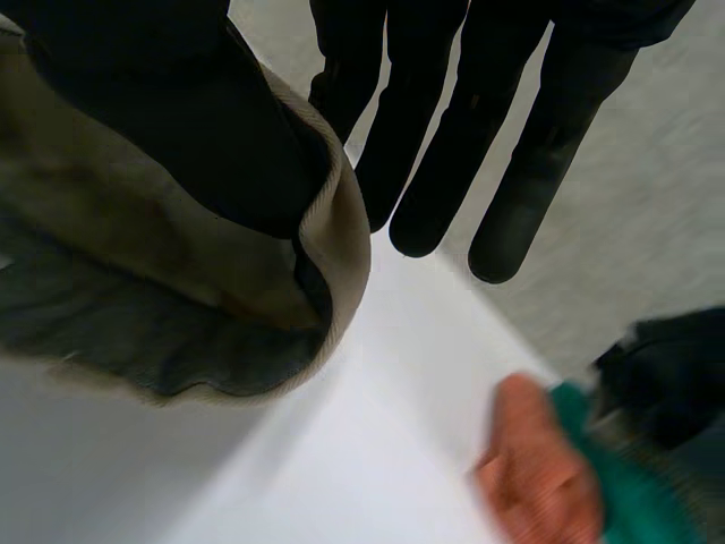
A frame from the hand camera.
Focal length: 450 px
- camera depth of the spot at pixel x=389, y=426: 26.9 cm.
- depth at the spot at pixel x=372, y=380: 29.0 cm.
- camera proximity the spot at pixel x=588, y=350 vs the spot at pixel x=307, y=475: The spot at pixel x=307, y=475.
- further back: the spot at pixel x=247, y=17 or the spot at pixel x=538, y=440: The spot at pixel x=247, y=17.
- the spot at pixel x=517, y=275 distance to camera: 66.0 cm.
